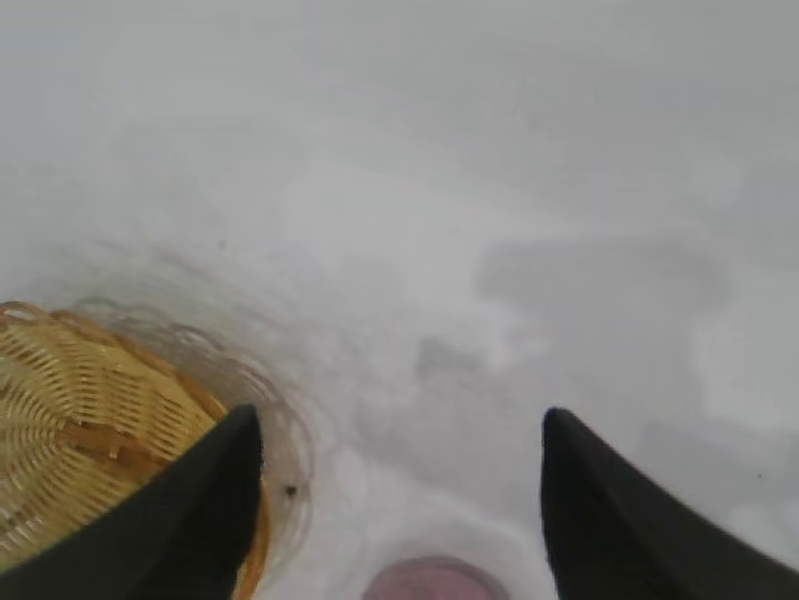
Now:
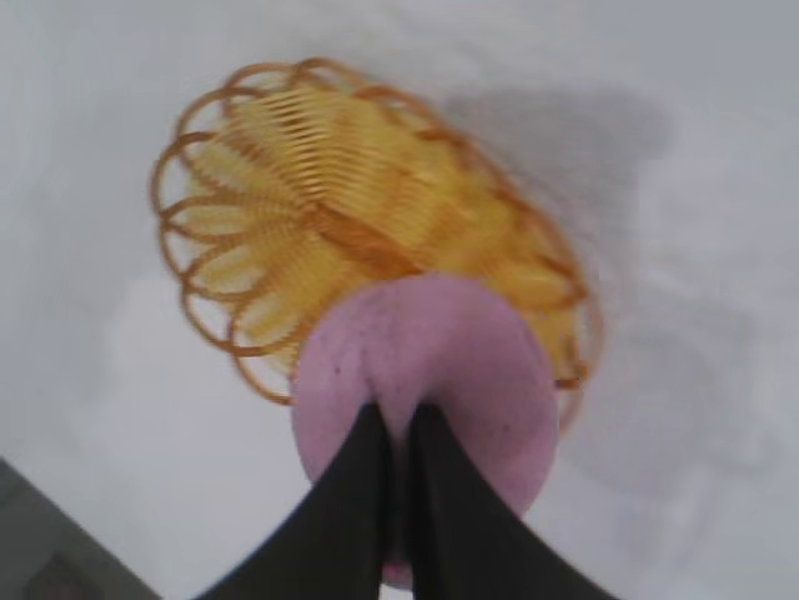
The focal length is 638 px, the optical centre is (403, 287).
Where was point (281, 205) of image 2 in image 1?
[39, 430]
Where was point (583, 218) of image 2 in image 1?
[290, 369]
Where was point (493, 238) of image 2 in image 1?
[196, 409]
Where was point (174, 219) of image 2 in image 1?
out of view
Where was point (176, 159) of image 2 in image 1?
out of view
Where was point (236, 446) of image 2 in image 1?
out of view
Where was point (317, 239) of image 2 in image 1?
[74, 452]
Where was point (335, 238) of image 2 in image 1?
[87, 446]
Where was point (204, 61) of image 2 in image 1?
out of view
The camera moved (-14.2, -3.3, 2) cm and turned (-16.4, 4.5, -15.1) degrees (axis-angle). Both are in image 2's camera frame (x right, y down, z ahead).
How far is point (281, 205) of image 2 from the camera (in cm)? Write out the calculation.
Match in image 1: (39, 430)
Lens distortion: small
With the camera's turn undone = (39, 430) rotated by (16.4, -4.5, 15.1) degrees = (-32, 138)
Disparity in x = -32 - 281 = -313 px
Pixels from centre = -32 - 403 = -435 px
Depth = (focal length * move right - pixels from centre * move ahead) / disparity = (638 * (-14.2) - (-435) * 2) / (-313) = (-9059.6 - (-870)) / (-313) = -8189.6 / (-313) = 26.2 cm
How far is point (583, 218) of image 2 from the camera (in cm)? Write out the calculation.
Match in image 1: (290, 369)
Lens distortion: small
With the camera's turn undone = (290, 369) rotated by (16.4, -4.5, 15.1) degrees = (243, 147)
Disparity in x = 243 - 583 = -340 px
Pixels from centre = 243 - 403 = -160 px
Depth = (focal length * move right - pixels from centre * move ahead) / disparity = (638 * (-14.2) - (-160) * 2) / (-340) = (-9059.6 - (-320)) / (-340) = -8739.6 / (-340) = 25.7 cm
